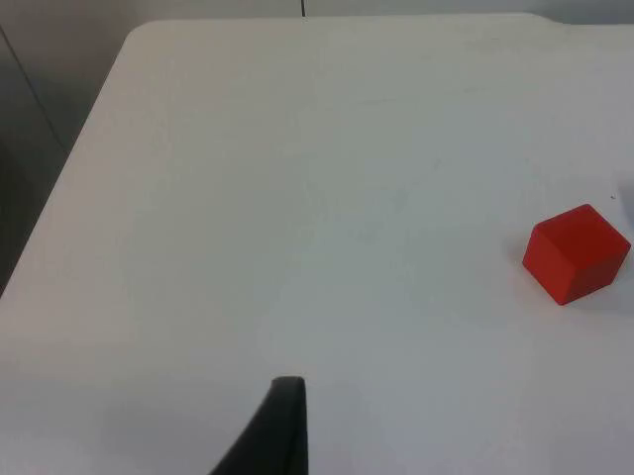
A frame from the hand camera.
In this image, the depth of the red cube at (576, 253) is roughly 437mm.
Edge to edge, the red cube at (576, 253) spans 66mm.
